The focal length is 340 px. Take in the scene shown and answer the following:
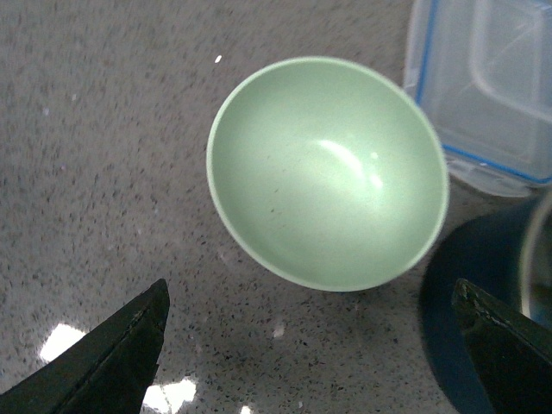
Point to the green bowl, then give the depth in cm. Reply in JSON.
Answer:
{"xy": [328, 172], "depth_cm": 23.0}

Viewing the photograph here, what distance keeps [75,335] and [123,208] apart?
7.6 cm

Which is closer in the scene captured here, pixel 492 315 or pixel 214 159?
pixel 492 315

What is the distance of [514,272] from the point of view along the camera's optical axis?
0.151m

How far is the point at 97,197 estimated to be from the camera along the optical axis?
21.0 centimetres

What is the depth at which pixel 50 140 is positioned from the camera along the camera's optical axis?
0.214m

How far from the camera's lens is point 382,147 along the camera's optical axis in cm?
21.8

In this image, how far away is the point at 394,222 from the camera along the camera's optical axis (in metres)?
0.208

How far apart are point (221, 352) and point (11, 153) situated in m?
0.175

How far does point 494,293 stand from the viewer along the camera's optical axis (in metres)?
0.161

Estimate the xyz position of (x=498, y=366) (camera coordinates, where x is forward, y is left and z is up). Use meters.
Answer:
(0.083, -0.054, -0.038)

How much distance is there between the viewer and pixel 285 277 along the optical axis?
16.1 cm

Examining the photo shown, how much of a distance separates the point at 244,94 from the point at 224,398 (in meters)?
0.169

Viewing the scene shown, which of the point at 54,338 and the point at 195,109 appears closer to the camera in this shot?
the point at 54,338

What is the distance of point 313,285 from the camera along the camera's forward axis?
0.162m

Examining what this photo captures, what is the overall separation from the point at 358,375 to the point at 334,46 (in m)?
0.242

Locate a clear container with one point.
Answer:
(483, 86)

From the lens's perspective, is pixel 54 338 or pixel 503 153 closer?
pixel 54 338

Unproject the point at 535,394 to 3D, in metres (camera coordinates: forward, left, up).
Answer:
(0.073, -0.056, -0.039)
